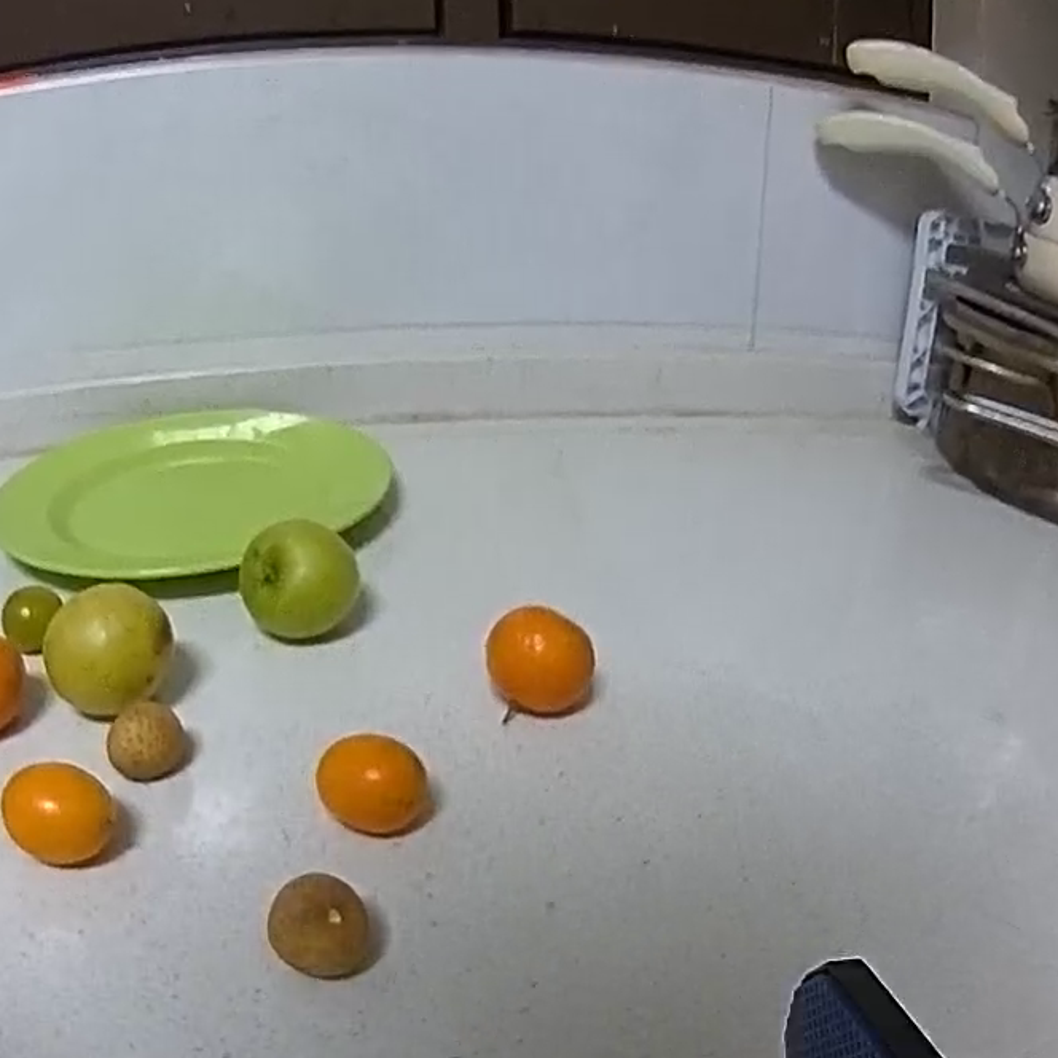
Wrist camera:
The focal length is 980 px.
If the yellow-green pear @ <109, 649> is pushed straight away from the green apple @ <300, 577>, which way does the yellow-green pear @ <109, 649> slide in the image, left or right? left
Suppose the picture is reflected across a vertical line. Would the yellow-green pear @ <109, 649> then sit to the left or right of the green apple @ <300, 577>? right
